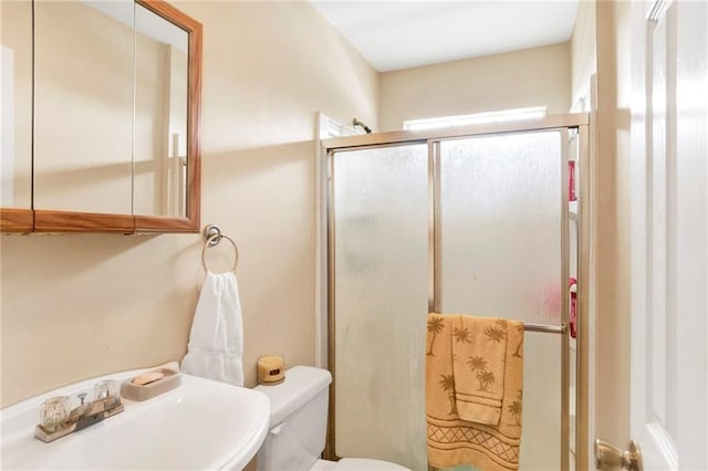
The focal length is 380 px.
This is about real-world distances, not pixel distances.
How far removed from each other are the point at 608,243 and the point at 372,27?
1709 millimetres

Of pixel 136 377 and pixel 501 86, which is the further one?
pixel 501 86

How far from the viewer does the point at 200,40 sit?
1.23 m

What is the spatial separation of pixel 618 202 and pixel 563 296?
448mm

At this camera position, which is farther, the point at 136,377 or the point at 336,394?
the point at 336,394

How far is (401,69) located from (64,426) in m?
2.80

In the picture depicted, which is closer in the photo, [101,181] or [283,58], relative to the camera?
[101,181]

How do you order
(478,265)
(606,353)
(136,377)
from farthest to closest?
(478,265) → (606,353) → (136,377)

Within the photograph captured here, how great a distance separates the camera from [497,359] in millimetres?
1566

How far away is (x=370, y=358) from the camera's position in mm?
2008

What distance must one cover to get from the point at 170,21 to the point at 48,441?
1.11 metres

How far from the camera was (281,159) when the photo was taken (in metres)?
1.77

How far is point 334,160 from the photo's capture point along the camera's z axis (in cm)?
208

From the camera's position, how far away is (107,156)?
979 mm

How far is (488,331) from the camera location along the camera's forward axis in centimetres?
160

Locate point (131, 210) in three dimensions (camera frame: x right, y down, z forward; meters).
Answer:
(-0.59, -0.07, 1.01)

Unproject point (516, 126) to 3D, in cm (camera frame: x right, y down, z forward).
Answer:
(70, -47, 165)

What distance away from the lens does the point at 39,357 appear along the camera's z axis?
2.89ft

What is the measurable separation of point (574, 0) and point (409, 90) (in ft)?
3.75

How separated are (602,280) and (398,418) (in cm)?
115

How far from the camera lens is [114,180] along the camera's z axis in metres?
0.99

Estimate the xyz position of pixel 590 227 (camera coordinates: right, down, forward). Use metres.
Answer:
(0.95, -0.03, 1.54)

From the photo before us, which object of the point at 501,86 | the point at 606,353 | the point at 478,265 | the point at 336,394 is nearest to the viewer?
the point at 606,353
